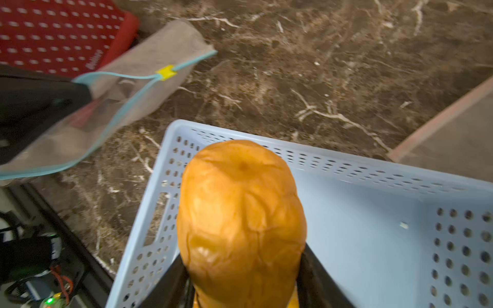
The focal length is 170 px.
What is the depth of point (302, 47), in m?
0.299
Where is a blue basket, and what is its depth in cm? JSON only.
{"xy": [401, 222], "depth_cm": 20.7}
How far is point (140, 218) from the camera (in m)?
0.213
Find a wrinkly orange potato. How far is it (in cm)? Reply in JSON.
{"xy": [242, 222], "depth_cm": 6.4}
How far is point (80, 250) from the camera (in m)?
0.330
